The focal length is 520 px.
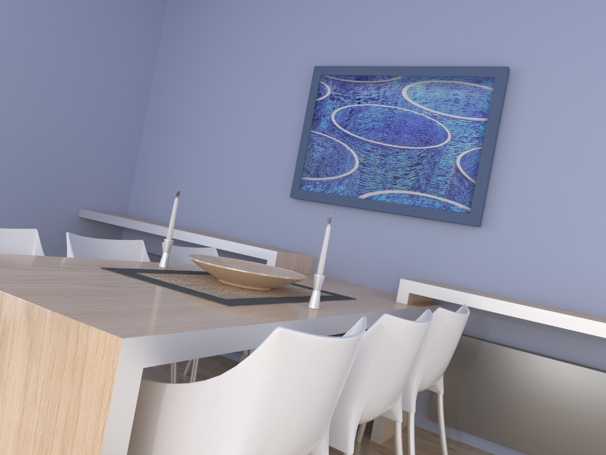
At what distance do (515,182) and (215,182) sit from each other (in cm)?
212

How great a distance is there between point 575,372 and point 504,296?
498 mm

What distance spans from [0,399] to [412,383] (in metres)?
1.45

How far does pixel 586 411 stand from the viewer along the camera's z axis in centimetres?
256

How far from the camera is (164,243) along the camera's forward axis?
2276mm

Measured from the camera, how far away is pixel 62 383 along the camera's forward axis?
3.55 feet

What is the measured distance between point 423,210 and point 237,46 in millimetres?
1972

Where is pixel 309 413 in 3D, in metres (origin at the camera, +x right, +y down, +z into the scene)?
(0.01, 0.41, 1.15)

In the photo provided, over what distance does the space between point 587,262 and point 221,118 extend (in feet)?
8.70

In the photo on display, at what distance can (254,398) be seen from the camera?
1.05 meters

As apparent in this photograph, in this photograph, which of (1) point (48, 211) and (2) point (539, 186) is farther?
(1) point (48, 211)

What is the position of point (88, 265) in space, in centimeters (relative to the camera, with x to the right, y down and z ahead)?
(-78, 14, 192)

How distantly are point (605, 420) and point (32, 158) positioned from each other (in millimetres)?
3762

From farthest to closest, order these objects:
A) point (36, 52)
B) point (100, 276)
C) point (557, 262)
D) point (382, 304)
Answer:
1. point (36, 52)
2. point (557, 262)
3. point (382, 304)
4. point (100, 276)

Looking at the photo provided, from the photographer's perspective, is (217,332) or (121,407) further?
(217,332)

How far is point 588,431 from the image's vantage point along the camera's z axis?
255 cm

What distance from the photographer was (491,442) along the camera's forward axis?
2.83 m

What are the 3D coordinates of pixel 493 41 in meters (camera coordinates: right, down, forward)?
(1.10, -1.07, 3.04)

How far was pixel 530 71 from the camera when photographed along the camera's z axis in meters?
2.92

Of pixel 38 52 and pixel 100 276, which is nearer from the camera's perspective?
pixel 100 276

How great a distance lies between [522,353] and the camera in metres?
2.72

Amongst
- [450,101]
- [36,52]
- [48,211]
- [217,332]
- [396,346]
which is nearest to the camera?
[217,332]

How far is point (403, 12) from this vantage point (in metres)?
3.33
